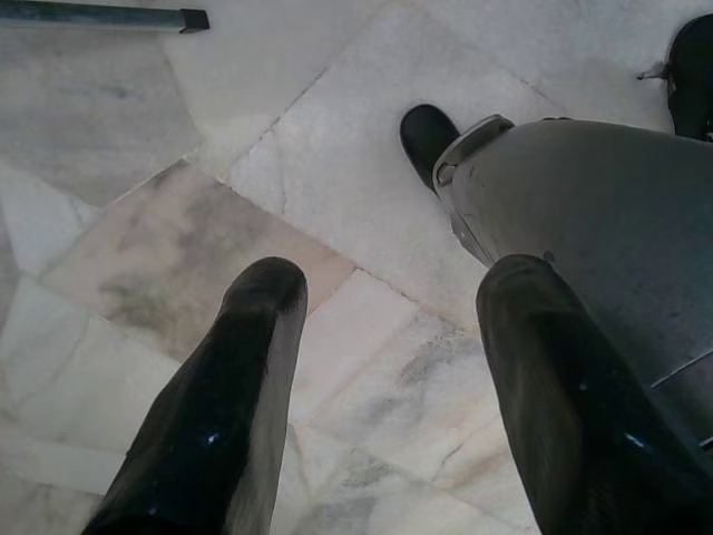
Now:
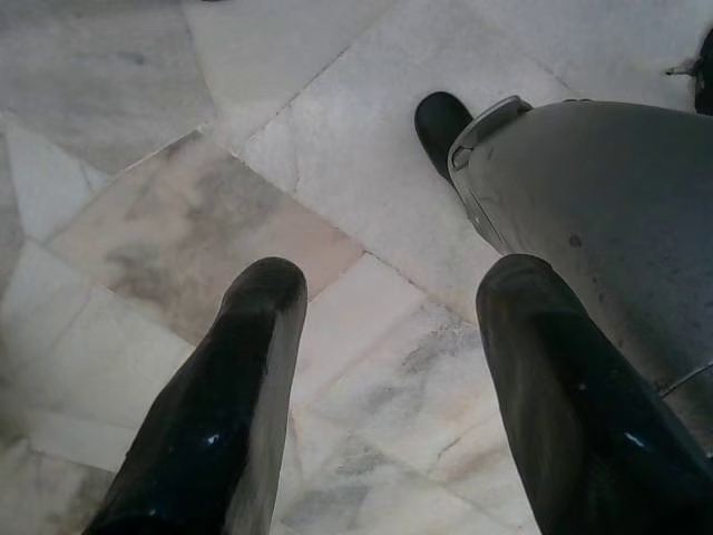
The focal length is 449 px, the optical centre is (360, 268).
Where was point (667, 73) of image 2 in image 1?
[639, 77]
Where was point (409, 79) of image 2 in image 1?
[388, 97]
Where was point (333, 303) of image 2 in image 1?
[328, 320]
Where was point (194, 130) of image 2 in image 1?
[180, 159]
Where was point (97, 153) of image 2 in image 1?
[85, 187]
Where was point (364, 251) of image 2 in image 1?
[355, 267]
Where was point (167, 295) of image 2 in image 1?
[164, 322]
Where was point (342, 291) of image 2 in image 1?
[336, 307]
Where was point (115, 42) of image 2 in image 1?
[96, 78]
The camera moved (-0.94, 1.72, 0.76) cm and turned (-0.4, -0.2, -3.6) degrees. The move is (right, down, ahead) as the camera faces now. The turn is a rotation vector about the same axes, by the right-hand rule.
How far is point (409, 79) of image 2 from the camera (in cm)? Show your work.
Same point in image 1: (388, 97)
Lens distortion: small
Corrected for the turn = (388, 97) rotated by (0.4, 0.2, 3.6) degrees = (400, 96)
Parallax in y = 96 - 79 = 17 px
Pixels from centre = 96 - 268 = -172 px
Depth = (focal length * move down - pixels from centre * move ahead) / parallax = (449 * 1.72 - (-172) * 0.76) / 17 = (772.28 - (-130.72)) / 17 = 903 / 17 = 53.1 cm
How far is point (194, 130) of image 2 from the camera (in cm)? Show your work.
Same point in image 1: (180, 159)
Lens distortion: small
Corrected for the turn = (180, 159) rotated by (0.4, 0.2, 3.6) degrees = (189, 145)
Parallax in y = 145 - 130 = 15 px
Pixels from centre = 145 - 268 = -123 px
Depth = (focal length * move down - pixels from centre * move ahead) / parallax = (449 * 1.72 - (-123) * 0.76) / 15 = (772.28 - (-93.48)) / 15 = 865.76 / 15 = 57.7 cm
